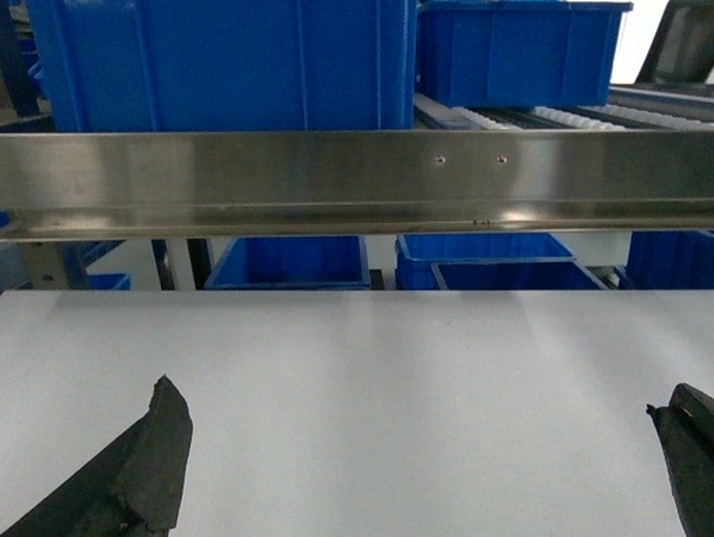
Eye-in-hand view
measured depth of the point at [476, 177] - 21 in.
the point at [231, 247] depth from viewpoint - 56 in.
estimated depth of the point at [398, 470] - 16 in.
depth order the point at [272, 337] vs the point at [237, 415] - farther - The point at [272, 337].
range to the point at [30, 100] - 25 in.
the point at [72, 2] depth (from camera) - 19 in.
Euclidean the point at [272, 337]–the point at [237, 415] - 4 in.
